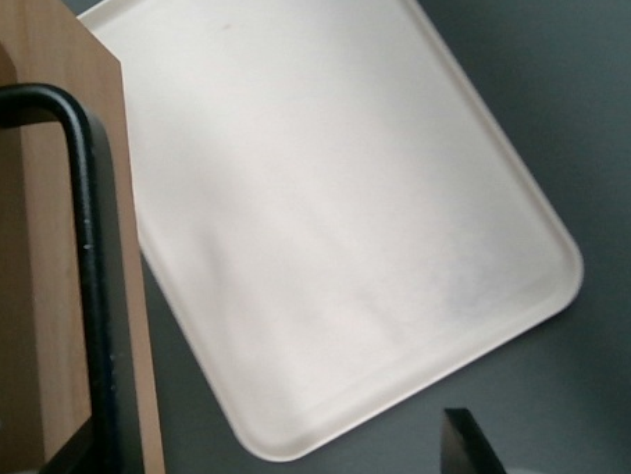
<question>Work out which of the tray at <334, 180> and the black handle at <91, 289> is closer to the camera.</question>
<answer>The black handle.</answer>
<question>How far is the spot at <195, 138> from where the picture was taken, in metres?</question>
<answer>Approximately 0.419 m.</answer>
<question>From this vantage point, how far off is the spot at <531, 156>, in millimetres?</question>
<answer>Approximately 392 mm.</answer>
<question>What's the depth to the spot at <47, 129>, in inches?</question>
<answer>Approximately 7.7 in.</answer>
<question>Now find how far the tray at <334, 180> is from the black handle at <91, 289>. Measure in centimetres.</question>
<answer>Approximately 28.7 cm.</answer>
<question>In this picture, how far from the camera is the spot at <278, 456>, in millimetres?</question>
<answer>Approximately 383 mm.</answer>
